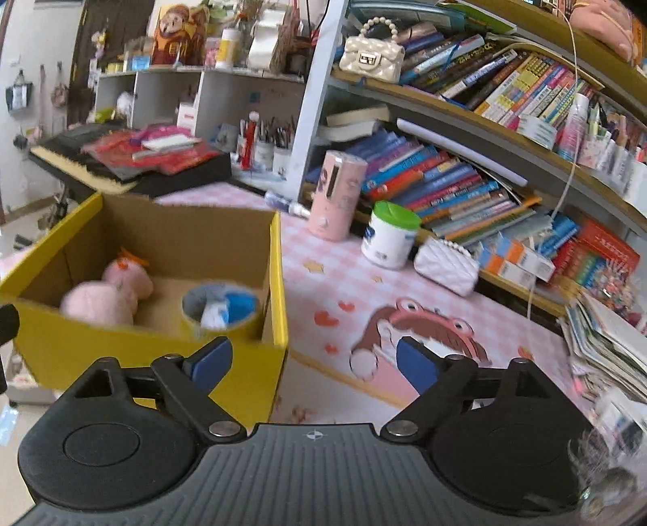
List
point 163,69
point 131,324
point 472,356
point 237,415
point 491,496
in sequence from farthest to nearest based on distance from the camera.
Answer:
point 163,69 > point 472,356 > point 131,324 > point 237,415 > point 491,496

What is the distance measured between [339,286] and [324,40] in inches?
19.47

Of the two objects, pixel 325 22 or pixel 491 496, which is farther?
pixel 325 22

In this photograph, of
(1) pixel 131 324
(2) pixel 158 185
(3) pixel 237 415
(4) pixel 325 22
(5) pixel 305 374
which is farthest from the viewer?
(2) pixel 158 185

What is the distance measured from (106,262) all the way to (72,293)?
137 millimetres

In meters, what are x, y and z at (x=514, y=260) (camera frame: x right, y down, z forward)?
(0.419, -0.017, 0.525)

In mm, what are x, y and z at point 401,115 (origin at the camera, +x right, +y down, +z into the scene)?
(203, -349, 604)

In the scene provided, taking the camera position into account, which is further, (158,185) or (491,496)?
(158,185)

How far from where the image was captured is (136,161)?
1.935 feet

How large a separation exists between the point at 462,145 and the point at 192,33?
2.843 ft

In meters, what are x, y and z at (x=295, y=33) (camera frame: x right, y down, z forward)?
(-0.042, -0.596, 0.594)

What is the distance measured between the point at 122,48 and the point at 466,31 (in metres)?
1.723

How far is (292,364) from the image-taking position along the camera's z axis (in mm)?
313

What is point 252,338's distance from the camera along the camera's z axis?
301 millimetres

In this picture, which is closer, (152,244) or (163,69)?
(152,244)

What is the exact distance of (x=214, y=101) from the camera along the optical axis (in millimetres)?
804

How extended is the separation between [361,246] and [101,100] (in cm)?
137.5

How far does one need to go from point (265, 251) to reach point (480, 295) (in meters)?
0.439

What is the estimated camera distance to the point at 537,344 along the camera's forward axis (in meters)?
0.440

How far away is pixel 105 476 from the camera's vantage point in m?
0.035

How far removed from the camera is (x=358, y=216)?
645mm

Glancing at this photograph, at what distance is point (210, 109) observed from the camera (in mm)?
807

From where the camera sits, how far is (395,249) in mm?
517
